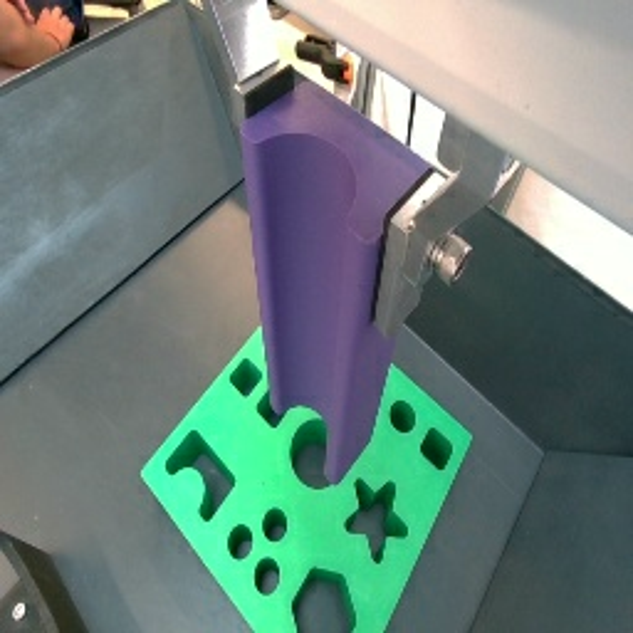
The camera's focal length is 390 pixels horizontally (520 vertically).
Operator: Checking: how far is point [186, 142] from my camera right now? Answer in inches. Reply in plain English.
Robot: The distance between the lens and point [186, 142] is 21.9 inches.
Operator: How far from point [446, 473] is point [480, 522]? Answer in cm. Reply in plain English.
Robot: The segment joining point [480, 522] and point [446, 473] has a length of 7.2 centimeters.
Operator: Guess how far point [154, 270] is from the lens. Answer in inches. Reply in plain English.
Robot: In this image, the depth of point [154, 270] is roughly 20.7 inches.
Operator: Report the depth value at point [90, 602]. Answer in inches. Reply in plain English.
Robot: Point [90, 602] has a depth from the camera of 14.0 inches.
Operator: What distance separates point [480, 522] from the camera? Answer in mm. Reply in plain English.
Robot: From where the picture was taken, point [480, 522] is about 394 millimeters away.
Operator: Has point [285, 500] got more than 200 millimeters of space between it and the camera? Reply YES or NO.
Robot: YES.
